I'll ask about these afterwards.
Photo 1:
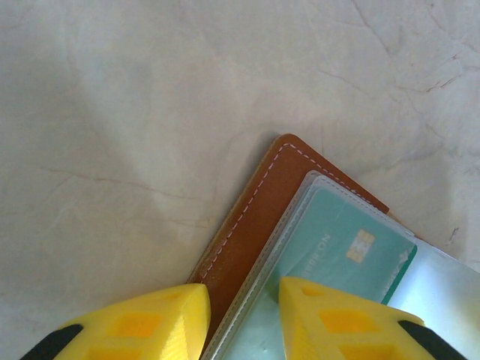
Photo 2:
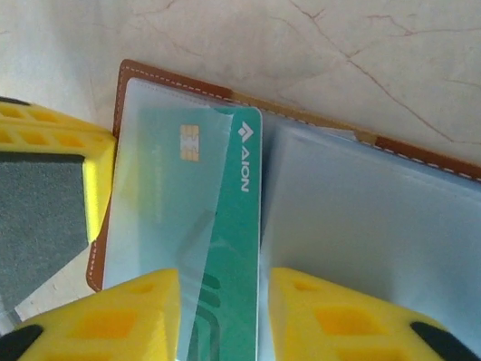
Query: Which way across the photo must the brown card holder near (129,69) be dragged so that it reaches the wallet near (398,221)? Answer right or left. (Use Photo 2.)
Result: right
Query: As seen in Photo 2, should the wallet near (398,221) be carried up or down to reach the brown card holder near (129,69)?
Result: up
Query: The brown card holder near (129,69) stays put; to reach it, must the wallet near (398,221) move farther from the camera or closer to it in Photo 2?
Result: farther
